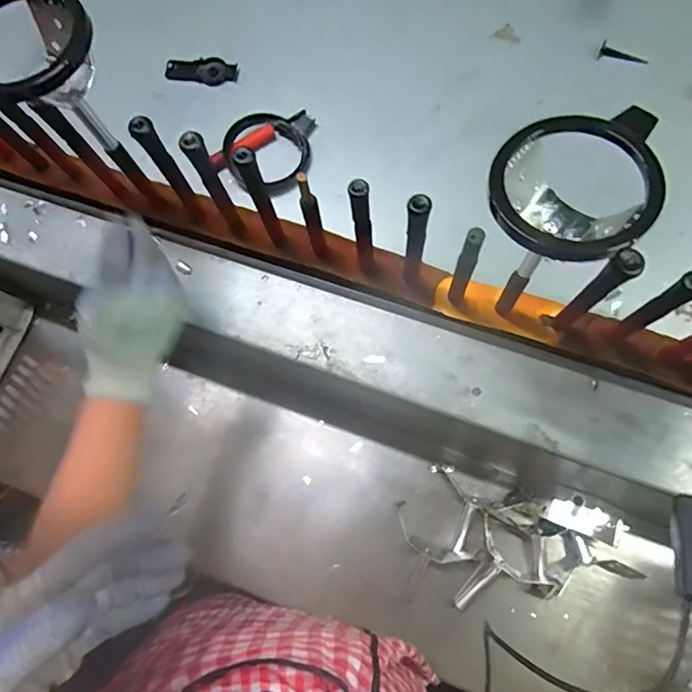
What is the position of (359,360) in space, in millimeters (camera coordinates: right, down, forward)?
(14, 16, 519)

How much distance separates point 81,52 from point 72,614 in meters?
0.37

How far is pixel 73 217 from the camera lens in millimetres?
589

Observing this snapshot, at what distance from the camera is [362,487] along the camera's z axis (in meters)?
0.65

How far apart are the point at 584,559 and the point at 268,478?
416mm

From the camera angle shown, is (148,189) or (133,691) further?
(148,189)

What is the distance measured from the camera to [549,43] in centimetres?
61.8

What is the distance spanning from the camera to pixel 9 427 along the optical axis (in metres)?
0.73

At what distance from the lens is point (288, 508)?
2.183 feet

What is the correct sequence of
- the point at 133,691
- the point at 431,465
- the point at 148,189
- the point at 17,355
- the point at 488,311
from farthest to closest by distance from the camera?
the point at 17,355
the point at 431,465
the point at 148,189
the point at 488,311
the point at 133,691

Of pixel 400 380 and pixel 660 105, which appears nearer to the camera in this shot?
pixel 400 380

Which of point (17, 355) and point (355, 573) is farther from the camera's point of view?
point (17, 355)

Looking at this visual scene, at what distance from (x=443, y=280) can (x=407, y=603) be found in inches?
15.87

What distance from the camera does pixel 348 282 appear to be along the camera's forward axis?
52.5 cm

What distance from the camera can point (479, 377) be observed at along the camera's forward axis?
505 mm

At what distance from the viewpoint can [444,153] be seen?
60.8 cm

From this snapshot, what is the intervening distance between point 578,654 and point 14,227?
876 mm

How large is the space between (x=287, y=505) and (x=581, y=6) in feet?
2.50

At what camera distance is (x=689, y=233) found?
1.765 feet

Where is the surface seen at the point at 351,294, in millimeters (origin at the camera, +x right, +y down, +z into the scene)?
(6, -57, 534)

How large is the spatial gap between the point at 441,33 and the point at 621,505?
24.46 inches

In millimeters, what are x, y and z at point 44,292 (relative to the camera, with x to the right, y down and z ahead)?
(-462, -81, 743)

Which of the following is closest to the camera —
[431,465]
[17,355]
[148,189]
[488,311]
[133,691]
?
[133,691]
